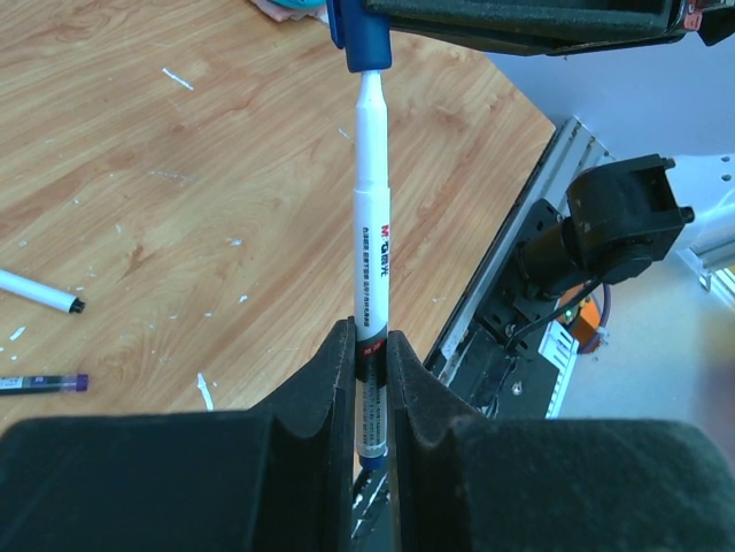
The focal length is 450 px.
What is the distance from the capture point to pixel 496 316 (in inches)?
16.17

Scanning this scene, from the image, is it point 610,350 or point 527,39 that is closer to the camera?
point 527,39

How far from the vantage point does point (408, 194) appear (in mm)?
424

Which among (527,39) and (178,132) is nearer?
(527,39)

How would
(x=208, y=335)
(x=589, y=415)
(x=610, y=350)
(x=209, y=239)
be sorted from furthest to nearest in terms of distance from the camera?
(x=610, y=350) → (x=589, y=415) → (x=209, y=239) → (x=208, y=335)

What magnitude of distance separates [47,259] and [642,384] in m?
0.550

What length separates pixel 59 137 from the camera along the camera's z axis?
0.290 m

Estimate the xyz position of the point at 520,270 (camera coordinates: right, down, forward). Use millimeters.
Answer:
(143, -9, 437)

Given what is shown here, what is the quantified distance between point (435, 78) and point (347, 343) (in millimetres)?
472

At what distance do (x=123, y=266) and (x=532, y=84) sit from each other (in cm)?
59.0

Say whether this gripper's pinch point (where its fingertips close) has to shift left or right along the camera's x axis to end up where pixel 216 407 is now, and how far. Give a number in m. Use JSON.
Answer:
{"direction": "left", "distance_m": 0.097}

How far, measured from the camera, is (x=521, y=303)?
0.424 m

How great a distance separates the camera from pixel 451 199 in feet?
1.482

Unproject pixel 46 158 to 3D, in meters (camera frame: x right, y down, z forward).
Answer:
(-0.209, -0.078, 0.282)

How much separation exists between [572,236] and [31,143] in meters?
0.416

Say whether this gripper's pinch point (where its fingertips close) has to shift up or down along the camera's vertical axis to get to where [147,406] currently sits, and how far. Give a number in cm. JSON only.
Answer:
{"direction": "down", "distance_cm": 5.5}

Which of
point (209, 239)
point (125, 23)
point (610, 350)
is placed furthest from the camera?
point (610, 350)

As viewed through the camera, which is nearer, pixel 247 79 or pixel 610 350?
pixel 247 79

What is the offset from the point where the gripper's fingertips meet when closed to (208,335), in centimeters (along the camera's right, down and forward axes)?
(-10.7, 1.7, 14.0)

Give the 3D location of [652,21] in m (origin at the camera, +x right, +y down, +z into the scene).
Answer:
(0.070, -0.065, 0.111)

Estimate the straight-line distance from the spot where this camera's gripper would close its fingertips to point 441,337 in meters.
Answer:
0.249

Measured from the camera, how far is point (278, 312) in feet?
1.046

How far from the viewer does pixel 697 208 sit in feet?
1.068

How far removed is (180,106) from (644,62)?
554 millimetres

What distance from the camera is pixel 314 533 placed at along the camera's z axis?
0.225ft

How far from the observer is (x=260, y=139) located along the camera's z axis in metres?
0.367

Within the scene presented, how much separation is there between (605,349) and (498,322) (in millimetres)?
154
